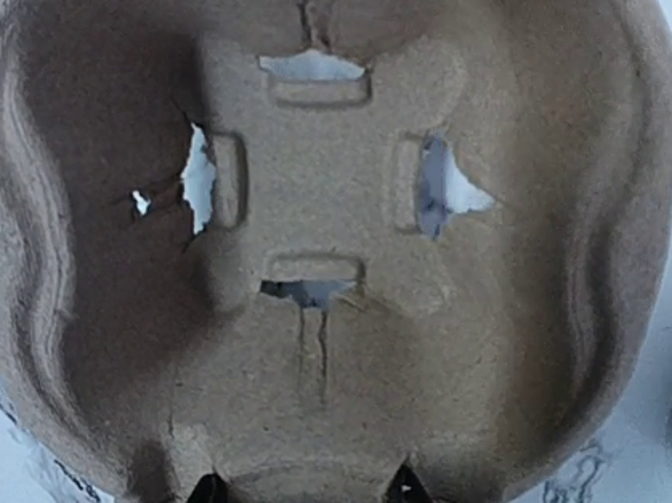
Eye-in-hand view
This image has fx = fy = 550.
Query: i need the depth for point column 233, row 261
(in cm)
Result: 11.0 centimetres
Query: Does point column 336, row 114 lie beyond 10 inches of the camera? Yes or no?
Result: no
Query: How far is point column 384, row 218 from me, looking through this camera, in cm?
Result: 11.0 centimetres
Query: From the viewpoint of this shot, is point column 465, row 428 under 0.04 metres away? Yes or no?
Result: no
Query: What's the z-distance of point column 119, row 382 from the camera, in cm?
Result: 8.4 centimetres
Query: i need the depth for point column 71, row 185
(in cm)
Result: 7.3 centimetres
